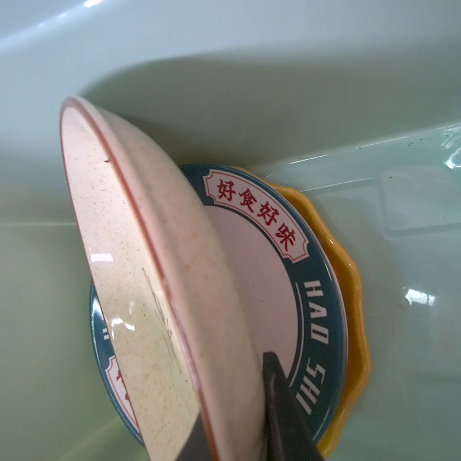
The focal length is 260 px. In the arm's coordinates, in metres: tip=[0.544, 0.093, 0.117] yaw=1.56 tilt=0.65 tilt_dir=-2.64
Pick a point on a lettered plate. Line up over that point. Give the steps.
Lettered plate: at (313, 304)
Where the gripper would land: (277, 324)
Error right in the image ≈ 0.020 m
Error up in the image ≈ 0.012 m
Image right, in the arm's axes = (cos(yaw), sin(yaw)) = (cos(1.56), sin(1.56)) = (0.011, 1.000)
Image up, in the arm's axes = (-sin(yaw), cos(yaw)) = (-1.000, 0.011)
Move = error right * image right + error up * image up = 0.020 * (0.011, 1.000) + 0.012 * (-1.000, 0.011) = (-0.012, 0.020) m
Target = tip + move = (0.544, 0.093) + (-0.012, 0.020) = (0.532, 0.113) m
Distance to move = sqrt((-0.012)^2 + 0.020^2) = 0.023 m
Lined up before the move (within 0.02 m)? 0.023 >= 0.02, so no
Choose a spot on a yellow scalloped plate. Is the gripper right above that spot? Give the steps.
Yellow scalloped plate: at (355, 319)
Where the gripper would land: (277, 324)
Error right in the image ≈ 0.041 m
Error up in the image ≈ 0.001 m
Image right, in the arm's axes = (cos(yaw), sin(yaw)) = (cos(1.56), sin(1.56)) = (0.011, 1.000)
Image up, in the arm's axes = (-sin(yaw), cos(yaw)) = (-1.000, 0.011)
Move = error right * image right + error up * image up = 0.041 * (0.011, 1.000) + 0.001 * (-1.000, 0.011) = (-0.001, 0.041) m
Target = tip + move = (0.544, 0.093) + (-0.001, 0.041) = (0.543, 0.134) m
Distance to move = sqrt((-0.001)^2 + 0.041^2) = 0.041 m
Lined up (within 0.02 m)? 0.041 >= 0.02, so no
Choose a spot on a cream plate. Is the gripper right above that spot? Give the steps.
Cream plate: at (130, 259)
Where the gripper would land: (277, 324)
Error right in the image ≈ -0.088 m
Error up in the image ≈ 0.033 m
Image right, in the arm's axes = (cos(yaw), sin(yaw)) = (cos(1.56), sin(1.56)) = (0.011, 1.000)
Image up, in the arm's axes = (-sin(yaw), cos(yaw)) = (-1.000, 0.011)
Move = error right * image right + error up * image up = -0.088 * (0.011, 1.000) + 0.033 * (-1.000, 0.011) = (-0.034, -0.088) m
Target = tip + move = (0.544, 0.093) + (-0.034, -0.088) = (0.510, 0.005) m
Distance to move = sqrt((-0.034)^2 + (-0.088)^2) = 0.094 m
Lined up (within 0.02 m)? 0.094 >= 0.02, so no
